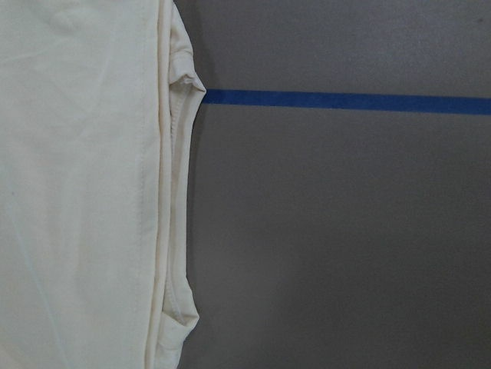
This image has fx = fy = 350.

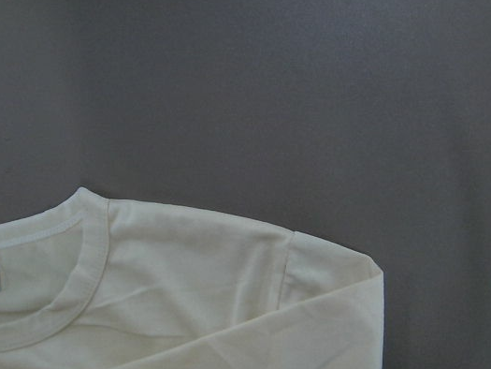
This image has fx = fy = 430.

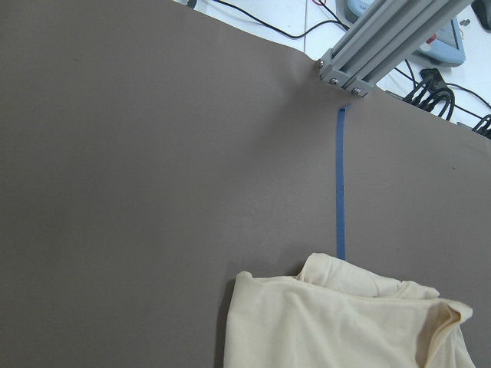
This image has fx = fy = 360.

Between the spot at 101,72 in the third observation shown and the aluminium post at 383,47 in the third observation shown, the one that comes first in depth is the spot at 101,72 in the third observation shown.
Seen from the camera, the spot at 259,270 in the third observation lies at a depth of 31 cm.
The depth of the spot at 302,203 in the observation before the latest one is 25 cm.
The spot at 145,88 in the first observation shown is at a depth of 24 cm.
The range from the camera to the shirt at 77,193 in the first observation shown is 25 cm.
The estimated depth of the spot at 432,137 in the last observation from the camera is 47 cm.
